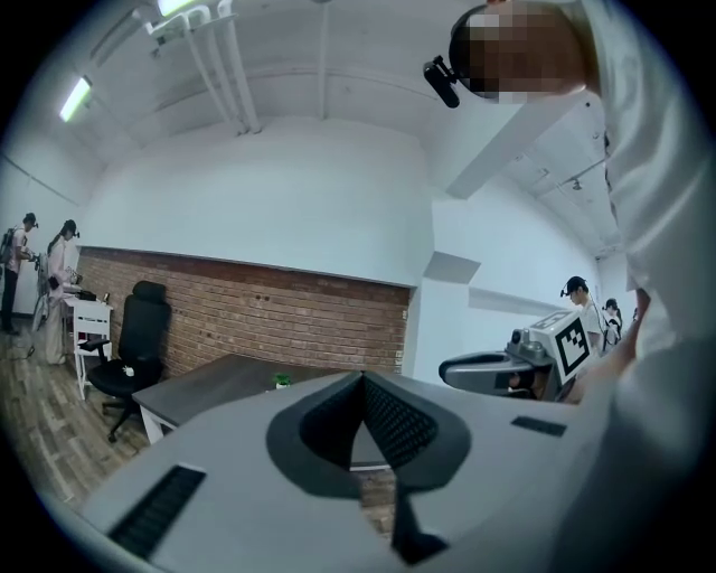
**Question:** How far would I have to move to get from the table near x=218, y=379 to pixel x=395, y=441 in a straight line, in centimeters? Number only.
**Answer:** 98.0

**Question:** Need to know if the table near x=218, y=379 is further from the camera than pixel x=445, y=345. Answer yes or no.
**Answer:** no

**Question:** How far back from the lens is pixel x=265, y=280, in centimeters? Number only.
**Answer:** 118.0

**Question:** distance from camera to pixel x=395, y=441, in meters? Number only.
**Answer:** 0.069

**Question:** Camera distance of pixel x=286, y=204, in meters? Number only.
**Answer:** 1.144

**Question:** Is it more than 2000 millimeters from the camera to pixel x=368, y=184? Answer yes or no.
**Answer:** no

